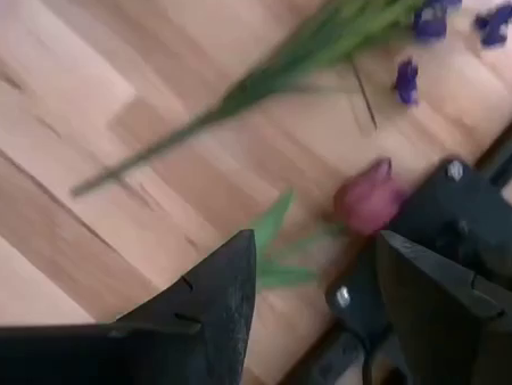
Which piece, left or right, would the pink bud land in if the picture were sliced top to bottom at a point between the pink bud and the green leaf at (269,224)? Right.
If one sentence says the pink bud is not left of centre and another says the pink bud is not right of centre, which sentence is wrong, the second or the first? The second.
